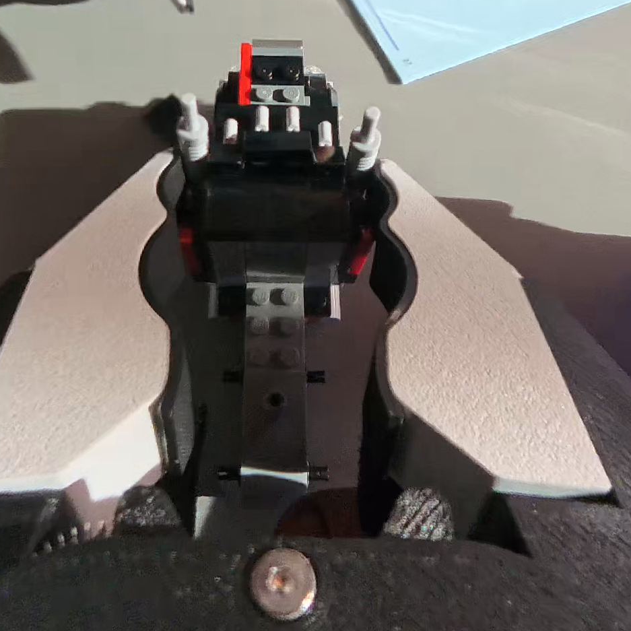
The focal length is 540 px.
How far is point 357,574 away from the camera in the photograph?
0.189 feet

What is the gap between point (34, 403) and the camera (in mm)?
72

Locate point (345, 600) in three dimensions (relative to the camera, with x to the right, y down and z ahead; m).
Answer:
(0.002, 0.025, 0.056)

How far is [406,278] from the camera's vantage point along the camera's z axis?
9.8cm

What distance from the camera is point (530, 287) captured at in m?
0.10

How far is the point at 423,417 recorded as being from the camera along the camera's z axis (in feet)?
0.25

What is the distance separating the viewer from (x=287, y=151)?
4.87 inches

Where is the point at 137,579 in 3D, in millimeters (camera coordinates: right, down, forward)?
(-17, 24, 55)

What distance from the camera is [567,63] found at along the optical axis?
197mm

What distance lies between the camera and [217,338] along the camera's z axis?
0.568 ft

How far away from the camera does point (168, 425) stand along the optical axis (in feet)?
0.24
